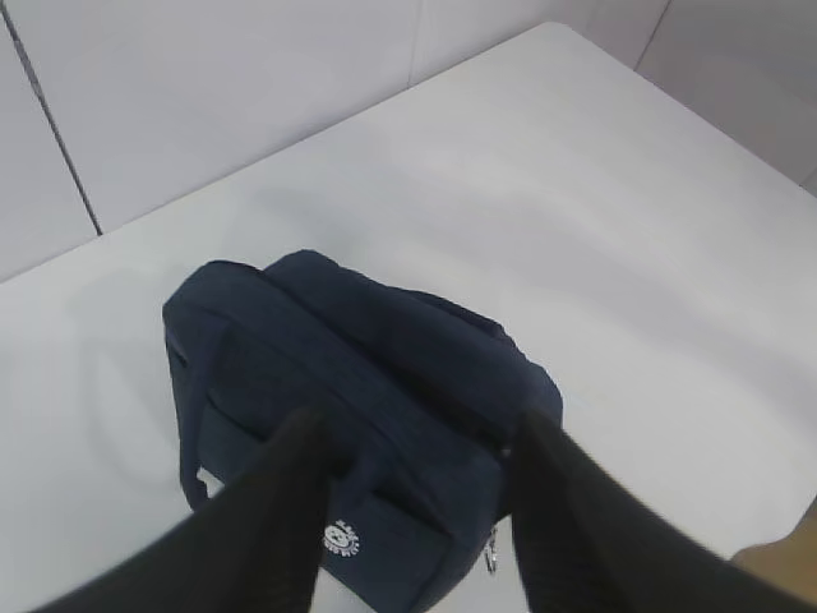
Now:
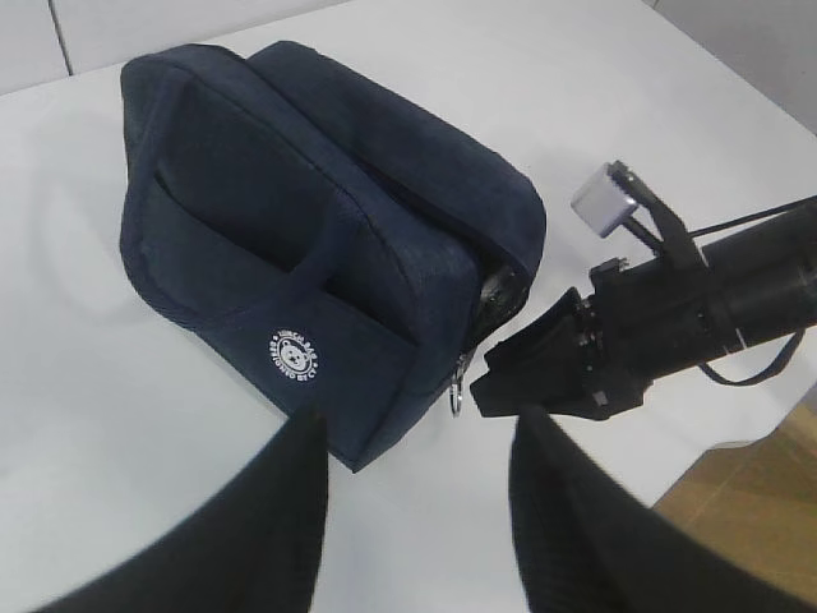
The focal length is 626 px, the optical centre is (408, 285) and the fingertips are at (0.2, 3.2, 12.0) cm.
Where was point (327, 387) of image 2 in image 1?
[369, 562]
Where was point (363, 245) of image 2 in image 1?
[398, 473]
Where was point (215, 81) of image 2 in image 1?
[251, 327]
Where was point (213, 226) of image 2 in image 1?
[256, 433]
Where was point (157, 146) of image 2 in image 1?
[206, 380]
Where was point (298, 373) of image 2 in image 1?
[341, 549]
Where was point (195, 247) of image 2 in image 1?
[239, 449]
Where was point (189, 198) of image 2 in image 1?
[232, 409]
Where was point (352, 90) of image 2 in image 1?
[375, 300]
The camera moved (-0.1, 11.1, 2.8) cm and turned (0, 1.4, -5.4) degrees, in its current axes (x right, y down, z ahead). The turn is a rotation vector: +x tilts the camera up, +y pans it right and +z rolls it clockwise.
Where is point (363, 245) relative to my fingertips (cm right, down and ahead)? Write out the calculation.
Same point in image 1: (398, 473)
Lens distortion: small
Without the rotation = (398, 473) rotated by (0, -1.4, 5.4) degrees = (365, 471)
Parallax in y = 471 - 245 = 226 px
Pixels from centre = 471 - 285 = 186 px
Depth = (focal length · move down - pixels from centre · move ahead) / parallax = (626 · 11.1 - 186 · 2.8) / 226 = (6948.6 - 520.8) / 226 = 6427.8 / 226 = 28.4 cm
Right of the camera = (x - centre x) · depth / focal length = (363 - 408) · 28.4 / 626 = -2.0 cm
Down from the camera = (y - centre y) · depth / focal length = (245 - 285) · 28.4 / 626 = -1.8 cm
From the fingertips = (right, down, depth) - fingertips = (-2.0, -1.8, 28.4) - (0.2, 3.2, 12.0) = (-2.2, -5.0, 16.4) cm
Between the fingers? no
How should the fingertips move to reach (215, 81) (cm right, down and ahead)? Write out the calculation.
Same point in image 1: (251, 327)
Lens distortion: small
Without the rotation = (251, 327) rotated by (0, -1.4, 5.4) degrees = (231, 311)
Parallax in y = 311 - 81 = 230 px
Pixels from centre = 311 - 285 = 26 px
Depth = (focal length · move down - pixels from centre · move ahead) / parallax = (626 · 11.1 - 26 · 2.8) / 230 = (6948.6 - 72.8) / 230 = 6875.8 / 230 = 29.9 cm
Right of the camera = (x - centre x) · depth / focal length = (215 - 408) · 29.9 / 626 = -9.2 cm
Down from the camera = (y - centre y) · depth / focal length = (81 - 285) · 29.9 / 626 = -9.7 cm
From the fingertips = (right, down, depth) - fingertips = (-9.2, -9.7, 29.9) - (0.2, 3.2, 12.0) = (-9.4, -12.9, 17.9) cm
Between the fingers? no
